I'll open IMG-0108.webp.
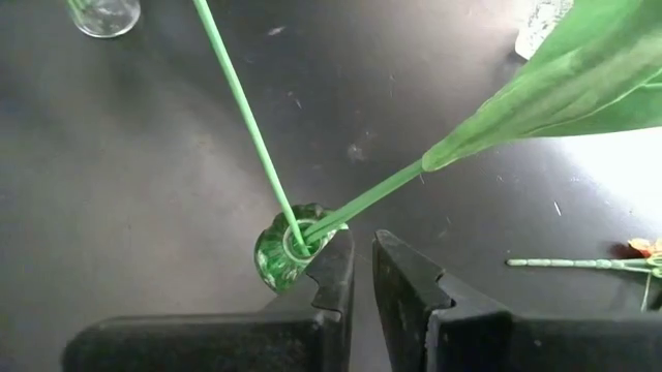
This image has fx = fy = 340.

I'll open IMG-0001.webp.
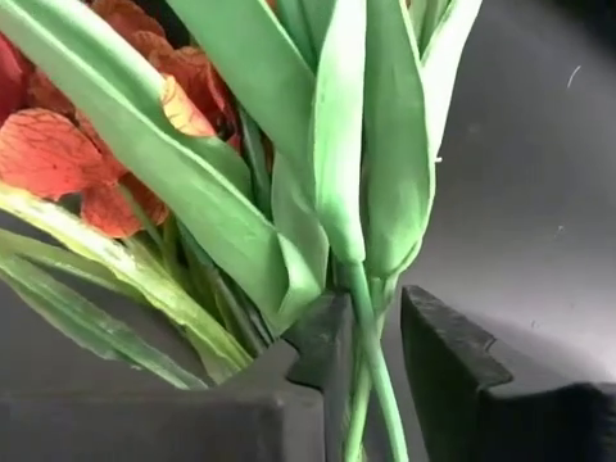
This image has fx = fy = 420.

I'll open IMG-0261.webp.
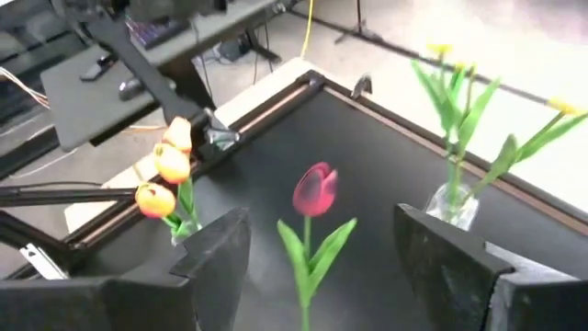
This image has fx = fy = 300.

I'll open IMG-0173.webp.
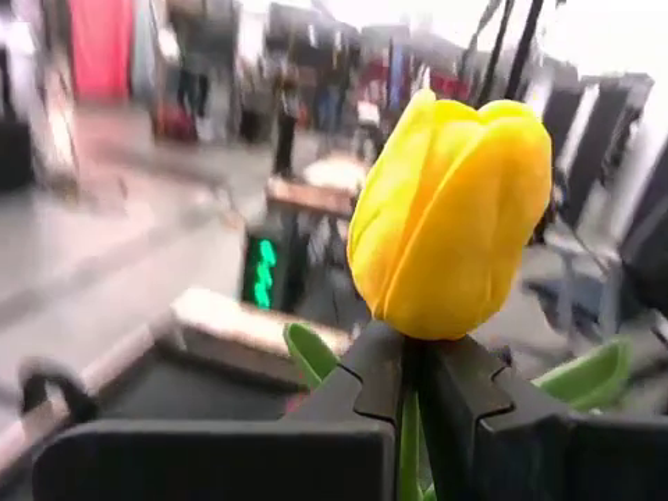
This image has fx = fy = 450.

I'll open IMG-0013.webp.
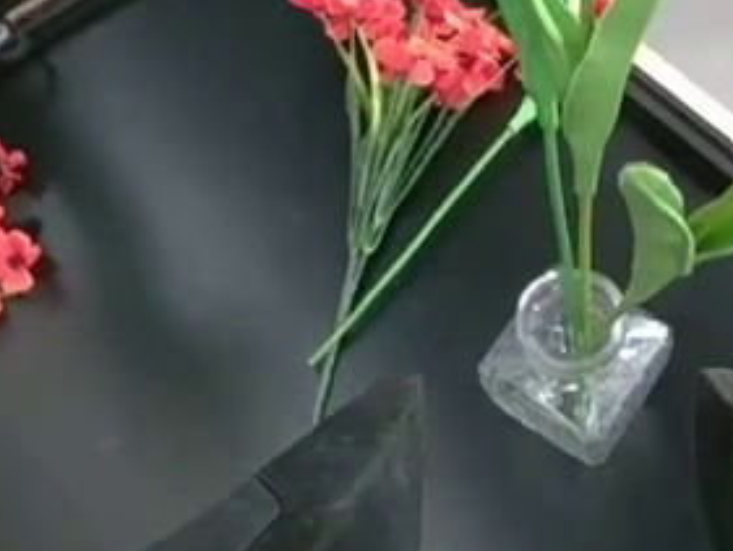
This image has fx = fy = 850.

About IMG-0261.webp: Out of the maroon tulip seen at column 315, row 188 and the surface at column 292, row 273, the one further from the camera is the surface at column 292, row 273.
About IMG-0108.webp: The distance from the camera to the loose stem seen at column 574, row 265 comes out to 27.6 centimetres.
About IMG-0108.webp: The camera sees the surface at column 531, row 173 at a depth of 29.9 centimetres.
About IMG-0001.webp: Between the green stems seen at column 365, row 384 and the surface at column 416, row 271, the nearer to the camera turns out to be the green stems seen at column 365, row 384.
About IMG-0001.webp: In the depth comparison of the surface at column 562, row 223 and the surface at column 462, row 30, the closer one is the surface at column 462, row 30.
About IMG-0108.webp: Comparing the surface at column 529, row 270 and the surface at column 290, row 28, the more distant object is the surface at column 290, row 28.
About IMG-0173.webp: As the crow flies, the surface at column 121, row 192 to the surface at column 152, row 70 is 221.6 centimetres.
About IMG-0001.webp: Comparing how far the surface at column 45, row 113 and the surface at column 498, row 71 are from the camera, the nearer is the surface at column 45, row 113.
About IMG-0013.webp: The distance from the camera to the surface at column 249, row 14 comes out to 63.9 centimetres.
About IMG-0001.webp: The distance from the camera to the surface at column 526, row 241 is 14.4 centimetres.
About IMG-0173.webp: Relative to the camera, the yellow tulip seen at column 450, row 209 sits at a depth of 8.2 centimetres.
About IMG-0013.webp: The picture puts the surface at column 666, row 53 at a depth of 156.0 centimetres.
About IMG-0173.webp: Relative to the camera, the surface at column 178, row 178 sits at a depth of 434.3 centimetres.
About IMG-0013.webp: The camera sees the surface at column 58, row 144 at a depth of 62.5 centimetres.
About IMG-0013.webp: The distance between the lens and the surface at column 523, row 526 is 42.8 centimetres.
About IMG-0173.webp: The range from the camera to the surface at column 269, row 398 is 64.9 centimetres.
